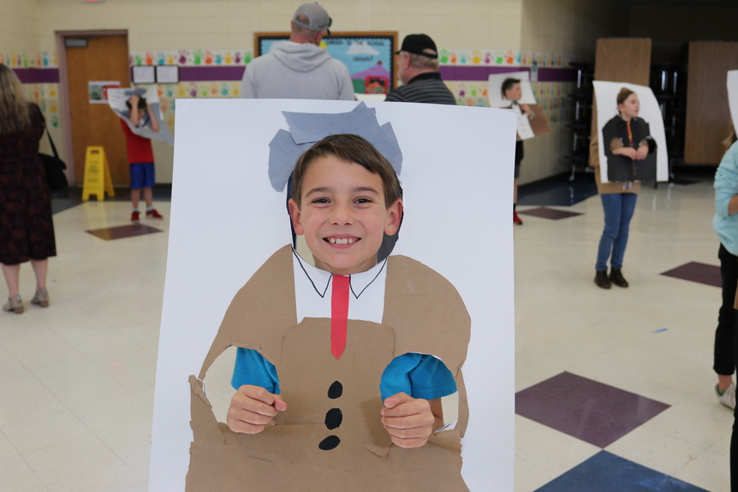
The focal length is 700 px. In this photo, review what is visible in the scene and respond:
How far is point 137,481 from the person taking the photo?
2.19 metres

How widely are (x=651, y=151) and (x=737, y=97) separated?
1.59 meters

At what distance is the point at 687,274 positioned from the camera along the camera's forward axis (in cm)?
454

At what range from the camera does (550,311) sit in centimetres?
380

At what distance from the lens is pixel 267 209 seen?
102cm

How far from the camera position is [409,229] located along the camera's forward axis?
3.34 feet

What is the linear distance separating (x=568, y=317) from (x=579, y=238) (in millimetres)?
2109

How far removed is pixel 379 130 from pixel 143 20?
25.9 ft

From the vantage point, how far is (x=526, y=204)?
7.34 m

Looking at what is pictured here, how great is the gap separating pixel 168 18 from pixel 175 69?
22.5 inches

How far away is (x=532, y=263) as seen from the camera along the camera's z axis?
4.83 meters

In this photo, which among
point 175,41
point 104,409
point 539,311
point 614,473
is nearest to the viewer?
point 614,473

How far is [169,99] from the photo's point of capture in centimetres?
824

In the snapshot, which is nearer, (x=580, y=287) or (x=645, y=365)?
(x=645, y=365)

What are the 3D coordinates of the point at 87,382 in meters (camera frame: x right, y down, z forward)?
(-1.17, 0.56, 2.95)

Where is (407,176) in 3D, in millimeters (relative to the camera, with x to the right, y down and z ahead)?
(57, -102, 1025)

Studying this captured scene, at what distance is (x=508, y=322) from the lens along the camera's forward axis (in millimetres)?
1005

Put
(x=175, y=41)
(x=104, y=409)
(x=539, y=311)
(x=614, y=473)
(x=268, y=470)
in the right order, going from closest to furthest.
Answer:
(x=268, y=470), (x=614, y=473), (x=104, y=409), (x=539, y=311), (x=175, y=41)

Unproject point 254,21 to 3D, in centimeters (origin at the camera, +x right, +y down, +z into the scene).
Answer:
(-129, -253, 793)

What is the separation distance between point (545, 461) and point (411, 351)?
148cm

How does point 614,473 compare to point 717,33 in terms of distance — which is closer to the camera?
point 614,473

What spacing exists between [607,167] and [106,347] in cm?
286

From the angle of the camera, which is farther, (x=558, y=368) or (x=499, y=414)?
(x=558, y=368)
